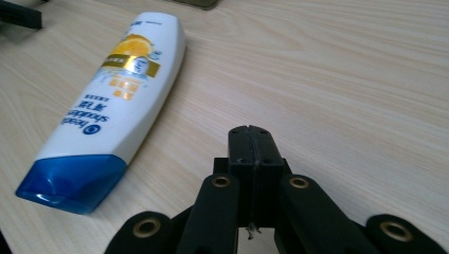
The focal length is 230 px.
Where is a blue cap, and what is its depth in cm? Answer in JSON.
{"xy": [69, 182], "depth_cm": 13.1}
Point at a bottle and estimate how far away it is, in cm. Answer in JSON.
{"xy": [89, 149], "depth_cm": 13.8}
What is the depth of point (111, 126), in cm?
14.7
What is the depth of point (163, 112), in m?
0.18
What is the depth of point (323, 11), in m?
0.21
